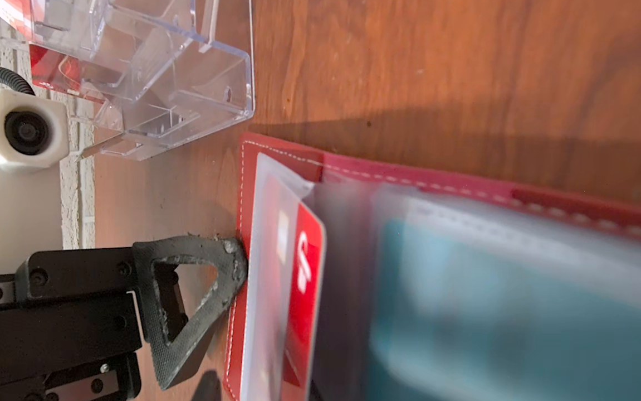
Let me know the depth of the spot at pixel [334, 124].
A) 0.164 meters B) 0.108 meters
B)
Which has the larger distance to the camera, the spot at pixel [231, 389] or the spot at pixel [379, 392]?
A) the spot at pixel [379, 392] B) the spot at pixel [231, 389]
B)
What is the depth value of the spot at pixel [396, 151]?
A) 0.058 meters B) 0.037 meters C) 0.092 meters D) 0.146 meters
C)
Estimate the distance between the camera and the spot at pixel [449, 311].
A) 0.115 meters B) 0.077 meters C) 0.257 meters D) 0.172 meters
B)
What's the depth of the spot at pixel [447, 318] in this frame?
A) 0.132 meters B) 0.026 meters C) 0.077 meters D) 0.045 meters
C)
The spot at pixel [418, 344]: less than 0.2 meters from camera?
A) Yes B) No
A)
